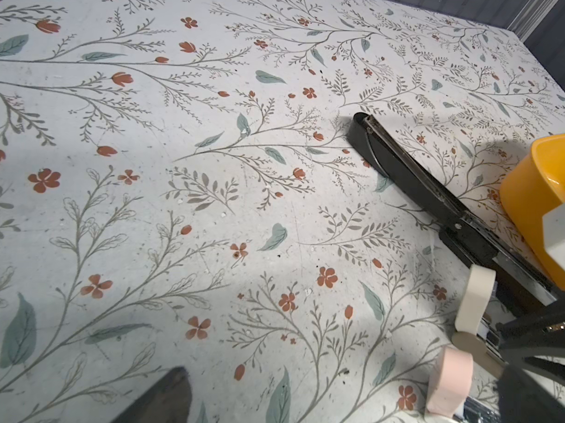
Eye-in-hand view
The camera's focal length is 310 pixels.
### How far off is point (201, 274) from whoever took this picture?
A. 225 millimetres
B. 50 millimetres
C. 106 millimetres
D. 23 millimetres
A

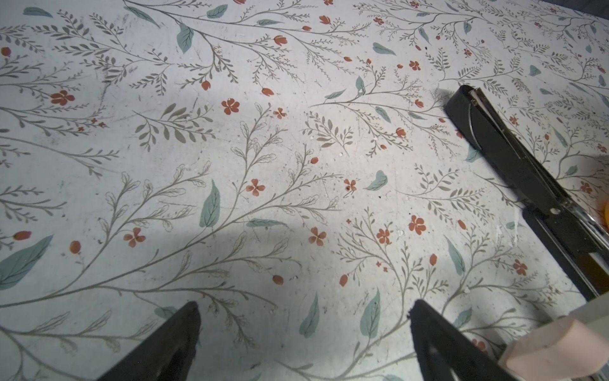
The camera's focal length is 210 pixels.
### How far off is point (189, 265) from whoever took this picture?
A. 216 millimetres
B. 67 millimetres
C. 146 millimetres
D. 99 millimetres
C

